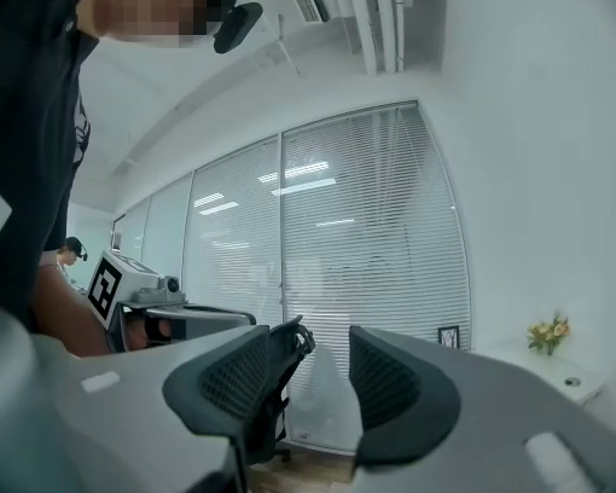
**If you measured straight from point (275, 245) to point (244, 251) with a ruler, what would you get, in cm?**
I'd say 28.9 centimeters.

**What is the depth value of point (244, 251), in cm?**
It's about 137.7 centimeters away.

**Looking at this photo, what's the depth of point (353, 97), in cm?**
Roughly 119.3 centimeters from the viewpoint.

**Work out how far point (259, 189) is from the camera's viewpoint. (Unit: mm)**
The depth is 1407 millimeters.

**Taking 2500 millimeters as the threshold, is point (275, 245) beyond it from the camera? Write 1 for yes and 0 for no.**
0

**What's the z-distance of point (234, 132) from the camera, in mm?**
I'd estimate 1623 millimeters.

